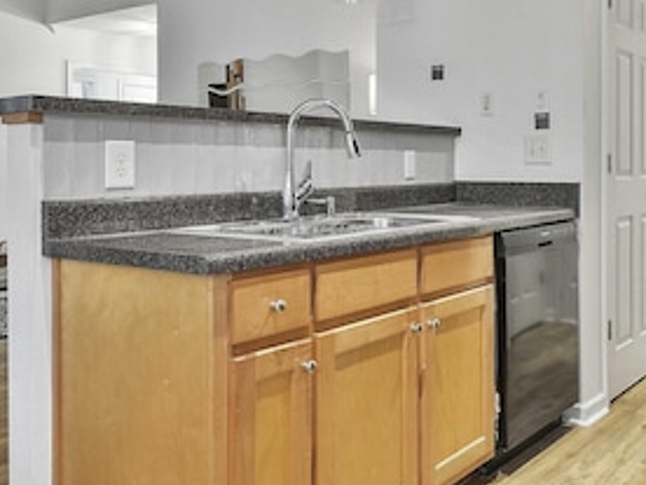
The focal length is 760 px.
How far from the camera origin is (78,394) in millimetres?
1973

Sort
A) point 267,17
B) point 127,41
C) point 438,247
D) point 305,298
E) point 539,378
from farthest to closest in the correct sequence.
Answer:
point 127,41 → point 267,17 → point 539,378 → point 438,247 → point 305,298

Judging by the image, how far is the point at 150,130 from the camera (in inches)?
83.9

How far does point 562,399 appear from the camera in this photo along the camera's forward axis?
9.44 feet

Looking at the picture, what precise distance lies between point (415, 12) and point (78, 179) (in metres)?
1.91

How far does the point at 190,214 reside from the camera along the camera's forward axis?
2.24 m

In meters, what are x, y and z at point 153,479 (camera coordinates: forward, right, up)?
(1.79, -0.34, -0.50)

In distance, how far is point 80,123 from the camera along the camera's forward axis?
1.99 metres

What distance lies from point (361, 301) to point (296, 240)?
9.2 inches

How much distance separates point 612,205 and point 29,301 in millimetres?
2263

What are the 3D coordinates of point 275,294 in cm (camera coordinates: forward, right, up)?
(172, -9, -11)

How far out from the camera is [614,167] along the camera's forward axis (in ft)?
10.3

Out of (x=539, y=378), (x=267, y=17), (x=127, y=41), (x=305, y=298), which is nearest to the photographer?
(x=305, y=298)

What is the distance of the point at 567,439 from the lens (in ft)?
9.44

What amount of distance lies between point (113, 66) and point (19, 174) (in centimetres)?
638

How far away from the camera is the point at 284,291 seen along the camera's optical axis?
1745 mm

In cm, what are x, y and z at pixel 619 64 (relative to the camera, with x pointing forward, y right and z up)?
(315, 130, 78)

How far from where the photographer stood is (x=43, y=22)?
740 cm

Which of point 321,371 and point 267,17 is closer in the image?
point 321,371

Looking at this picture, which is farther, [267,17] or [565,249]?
[267,17]

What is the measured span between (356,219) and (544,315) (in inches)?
30.8

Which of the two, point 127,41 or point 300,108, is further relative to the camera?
point 127,41

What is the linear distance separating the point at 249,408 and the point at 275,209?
0.91 metres
